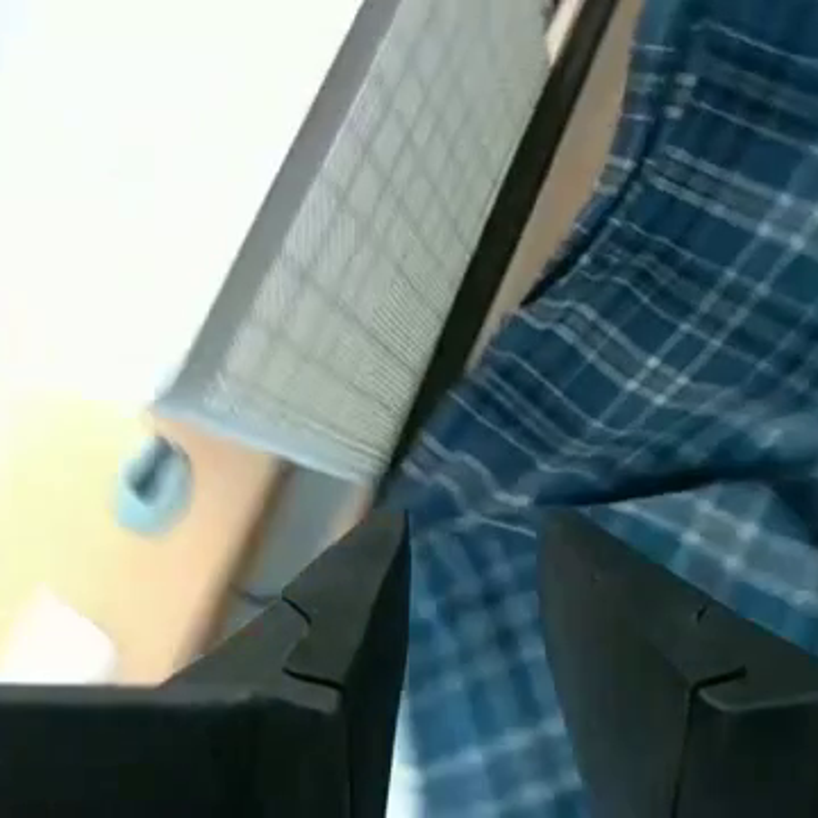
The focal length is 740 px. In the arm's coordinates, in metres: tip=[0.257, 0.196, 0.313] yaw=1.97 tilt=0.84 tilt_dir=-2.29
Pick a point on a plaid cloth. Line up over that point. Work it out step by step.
Plaid cloth: pixel (805, 376)
Going straight down, the gripper lands at: (713, 664)
Offset right in the picture ≈ 0.066 m
Offset up in the picture ≈ 0.123 m
Picture right, in the arm's axes = (cos(yaw), sin(yaw)) = (cos(1.97), sin(1.97)) = (-0.389, 0.921)
Picture up, in the arm's axes = (-sin(yaw), cos(yaw)) = (-0.921, -0.389)
Move = offset right × picture right + offset up × picture up = 0.066 × (-0.389, 0.921) + 0.123 × (-0.921, -0.389) = (-0.139, 0.013) m
Goal = tip + move = (0.257, 0.196) + (-0.139, 0.013) = (0.118, 0.209) m
Distance to move = √((-0.139)² + 0.013²) = 0.140 m
Already lined up (within 0.02 m)? 0.140 ≥ 0.02, so no
